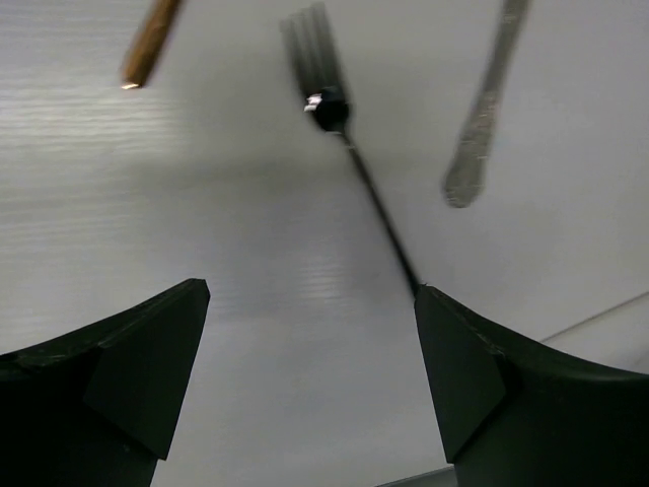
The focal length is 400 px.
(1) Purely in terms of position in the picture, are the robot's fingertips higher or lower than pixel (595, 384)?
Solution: Higher.
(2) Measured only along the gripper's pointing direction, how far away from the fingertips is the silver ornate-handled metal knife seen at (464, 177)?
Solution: About 10.3 cm.
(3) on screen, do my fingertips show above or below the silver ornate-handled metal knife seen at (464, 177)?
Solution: Below.
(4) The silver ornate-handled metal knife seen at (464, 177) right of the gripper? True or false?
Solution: true
